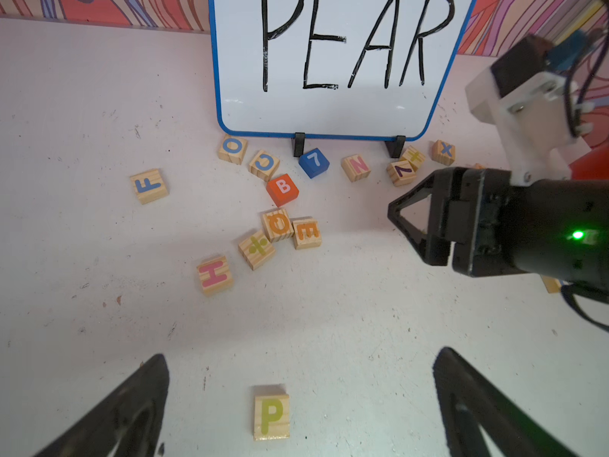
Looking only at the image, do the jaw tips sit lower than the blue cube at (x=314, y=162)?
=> yes
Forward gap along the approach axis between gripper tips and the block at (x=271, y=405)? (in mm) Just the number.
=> 67
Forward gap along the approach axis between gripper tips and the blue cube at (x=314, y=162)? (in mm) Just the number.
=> 272
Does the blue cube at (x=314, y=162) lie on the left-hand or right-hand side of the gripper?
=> right
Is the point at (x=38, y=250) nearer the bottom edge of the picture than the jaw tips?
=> no
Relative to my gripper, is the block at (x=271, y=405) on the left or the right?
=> left
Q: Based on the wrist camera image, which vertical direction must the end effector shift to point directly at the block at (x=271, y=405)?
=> down
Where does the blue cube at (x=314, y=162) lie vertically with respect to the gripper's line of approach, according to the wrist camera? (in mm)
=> up 4
